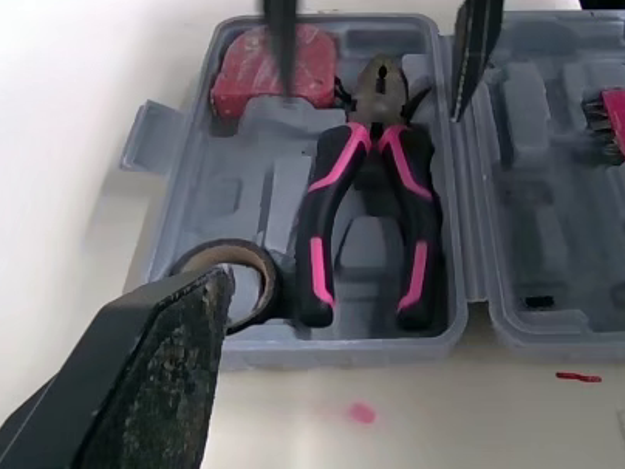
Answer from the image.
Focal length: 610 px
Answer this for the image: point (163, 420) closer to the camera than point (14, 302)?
yes
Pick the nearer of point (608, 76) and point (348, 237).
point (348, 237)
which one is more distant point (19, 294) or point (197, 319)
point (19, 294)
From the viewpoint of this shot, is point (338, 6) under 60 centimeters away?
yes
